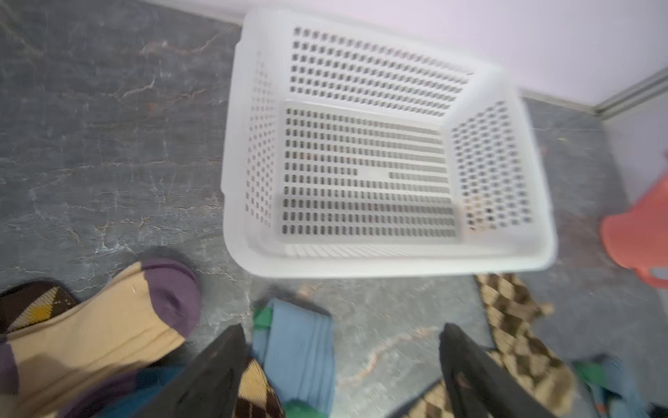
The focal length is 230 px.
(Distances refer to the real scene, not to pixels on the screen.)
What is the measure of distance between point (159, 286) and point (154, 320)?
0.094 ft

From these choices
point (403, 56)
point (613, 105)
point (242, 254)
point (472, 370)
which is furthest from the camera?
point (613, 105)

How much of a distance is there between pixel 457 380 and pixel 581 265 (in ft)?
1.677

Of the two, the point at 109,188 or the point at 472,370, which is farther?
the point at 109,188

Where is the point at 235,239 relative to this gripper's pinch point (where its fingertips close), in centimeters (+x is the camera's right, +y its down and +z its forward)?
(-7.9, -2.6, 8.7)

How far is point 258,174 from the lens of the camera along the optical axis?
243mm

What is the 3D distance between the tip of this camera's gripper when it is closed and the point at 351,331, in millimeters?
213

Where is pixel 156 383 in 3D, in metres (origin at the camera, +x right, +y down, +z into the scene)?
(-0.156, 0.143, 0.202)

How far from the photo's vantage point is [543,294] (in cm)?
37.6

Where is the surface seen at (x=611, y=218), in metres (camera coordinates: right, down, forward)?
(0.523, 0.023, 0.446)

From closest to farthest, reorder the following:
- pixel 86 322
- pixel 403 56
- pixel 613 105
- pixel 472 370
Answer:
pixel 472 370, pixel 86 322, pixel 403 56, pixel 613 105

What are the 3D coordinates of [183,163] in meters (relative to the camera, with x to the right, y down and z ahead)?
(-0.187, -0.049, 0.285)

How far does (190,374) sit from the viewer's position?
68mm

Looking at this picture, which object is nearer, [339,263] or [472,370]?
[472,370]

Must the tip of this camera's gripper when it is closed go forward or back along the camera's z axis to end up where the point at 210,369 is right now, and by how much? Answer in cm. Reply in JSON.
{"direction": "back", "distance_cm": 2.4}

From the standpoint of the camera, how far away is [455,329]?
88mm

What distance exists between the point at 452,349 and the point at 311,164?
266 mm

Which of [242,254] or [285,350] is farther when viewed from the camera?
[285,350]

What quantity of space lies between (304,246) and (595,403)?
19.04 inches

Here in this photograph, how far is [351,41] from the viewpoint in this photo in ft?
0.933

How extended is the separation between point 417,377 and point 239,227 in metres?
0.277

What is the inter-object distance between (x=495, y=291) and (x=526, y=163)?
17.8 cm

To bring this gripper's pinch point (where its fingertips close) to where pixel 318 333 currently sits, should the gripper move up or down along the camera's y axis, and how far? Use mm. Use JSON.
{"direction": "down", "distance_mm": 80}

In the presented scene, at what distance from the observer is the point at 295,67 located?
0.307 m

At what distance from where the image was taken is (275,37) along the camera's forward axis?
0.271 meters

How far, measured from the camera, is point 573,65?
18.26 inches

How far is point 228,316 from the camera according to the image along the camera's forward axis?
0.258m
